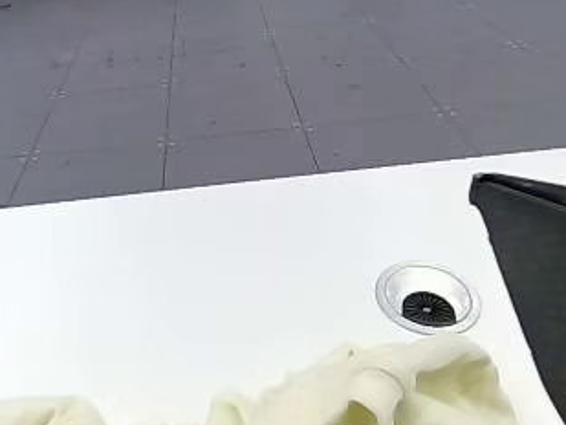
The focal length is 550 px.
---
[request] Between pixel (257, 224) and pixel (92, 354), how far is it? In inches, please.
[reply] 6.3 inches
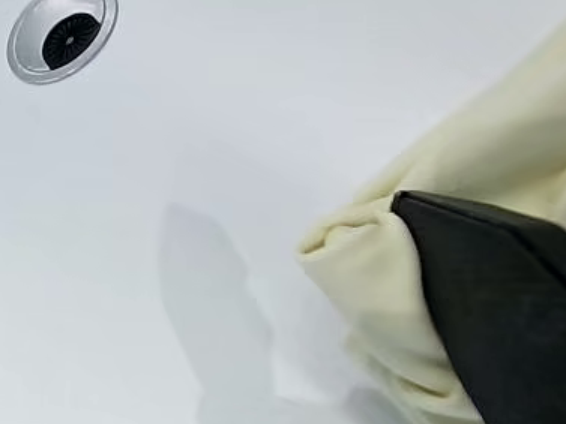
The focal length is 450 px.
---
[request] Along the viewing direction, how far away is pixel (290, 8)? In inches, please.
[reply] 7.2 inches
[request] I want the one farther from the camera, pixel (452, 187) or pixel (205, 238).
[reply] pixel (205, 238)
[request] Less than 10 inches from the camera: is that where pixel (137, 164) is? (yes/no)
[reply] yes
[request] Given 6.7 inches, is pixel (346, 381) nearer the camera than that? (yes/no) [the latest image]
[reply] yes
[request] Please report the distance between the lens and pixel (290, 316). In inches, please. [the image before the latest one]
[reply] 14.5 inches
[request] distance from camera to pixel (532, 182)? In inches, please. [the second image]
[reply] 4.6 inches
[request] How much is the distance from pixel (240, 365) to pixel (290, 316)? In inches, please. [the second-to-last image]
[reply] 1.9 inches
